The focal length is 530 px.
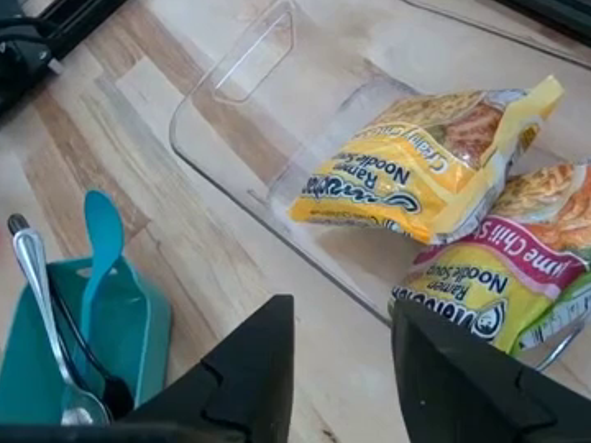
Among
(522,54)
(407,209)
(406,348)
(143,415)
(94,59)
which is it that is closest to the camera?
(143,415)

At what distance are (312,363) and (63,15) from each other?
0.54m

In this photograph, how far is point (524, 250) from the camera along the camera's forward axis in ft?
0.77

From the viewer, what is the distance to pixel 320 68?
45.4 centimetres

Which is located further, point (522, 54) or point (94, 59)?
point (94, 59)

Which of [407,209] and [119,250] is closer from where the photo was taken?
[407,209]

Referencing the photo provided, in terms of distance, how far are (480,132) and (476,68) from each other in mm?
143

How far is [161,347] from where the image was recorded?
37.3 cm

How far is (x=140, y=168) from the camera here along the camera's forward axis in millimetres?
486

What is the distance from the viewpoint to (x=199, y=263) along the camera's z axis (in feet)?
1.35

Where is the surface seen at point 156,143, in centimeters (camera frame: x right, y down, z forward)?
(-12.8, -7.2, 49.3)

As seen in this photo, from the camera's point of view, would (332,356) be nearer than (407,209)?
No

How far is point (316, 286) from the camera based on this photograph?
1.200 ft

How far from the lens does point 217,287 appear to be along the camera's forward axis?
1.301 ft

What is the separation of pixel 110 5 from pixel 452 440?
65.8 centimetres

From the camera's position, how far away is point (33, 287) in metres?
0.38

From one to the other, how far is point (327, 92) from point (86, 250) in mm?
250

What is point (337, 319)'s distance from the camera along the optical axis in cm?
34.8

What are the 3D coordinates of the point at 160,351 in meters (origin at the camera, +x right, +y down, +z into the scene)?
(-0.094, 0.091, 0.370)

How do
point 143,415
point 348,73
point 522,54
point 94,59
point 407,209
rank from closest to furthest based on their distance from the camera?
point 143,415, point 407,209, point 522,54, point 348,73, point 94,59

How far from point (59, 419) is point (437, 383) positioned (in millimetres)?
383

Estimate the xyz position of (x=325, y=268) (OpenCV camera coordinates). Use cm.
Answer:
(2.1, 3.2, 36.8)

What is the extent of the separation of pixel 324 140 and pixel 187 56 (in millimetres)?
199
